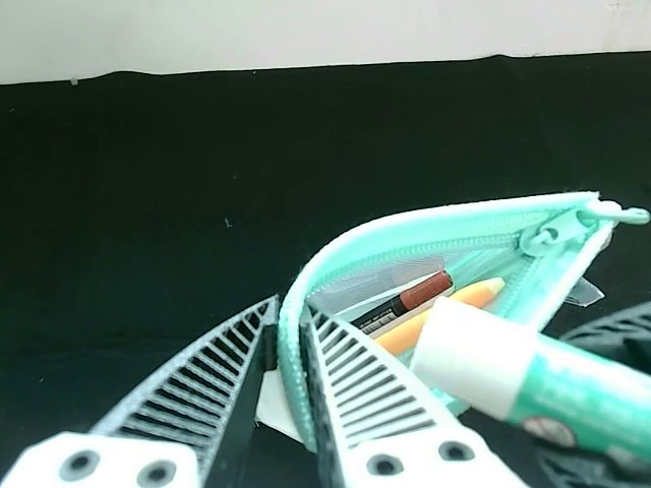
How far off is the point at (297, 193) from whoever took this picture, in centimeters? 39.6 centimeters
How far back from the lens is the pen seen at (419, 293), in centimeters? 17.1 centimeters
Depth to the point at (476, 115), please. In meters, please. 0.445 meters
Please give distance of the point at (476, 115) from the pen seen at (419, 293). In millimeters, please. 329 millimeters
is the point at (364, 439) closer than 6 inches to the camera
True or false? true
